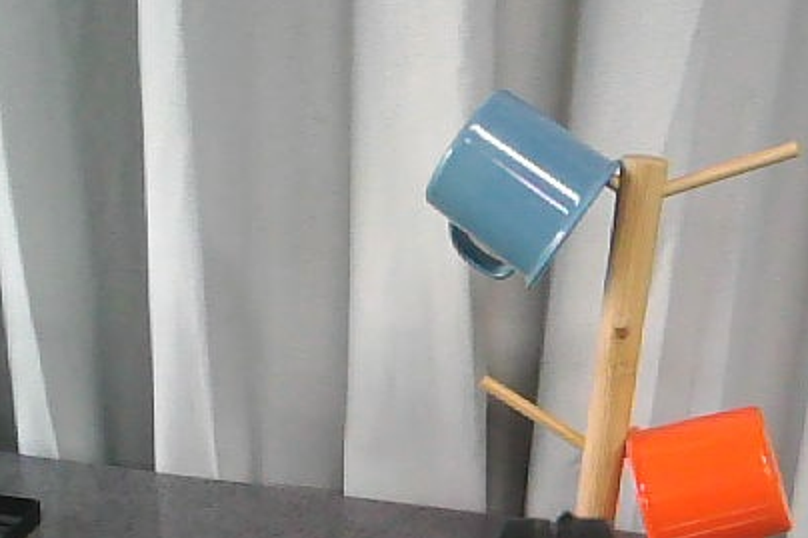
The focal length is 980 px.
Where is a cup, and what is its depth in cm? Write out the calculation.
Pixel: (513, 185)
Endpoints: (450, 148), (568, 231)
Size in the image = sqrt((568 - 450)**2 + (231 - 148)**2) = 144 px
Physical size ~ 6.6 cm
Distance from the camera = focal length * physical size / size in the image = 980 * 6.6 / 144 = 44.9 cm
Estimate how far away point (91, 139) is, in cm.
65.2
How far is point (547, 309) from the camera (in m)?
0.676
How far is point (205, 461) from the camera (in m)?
0.703
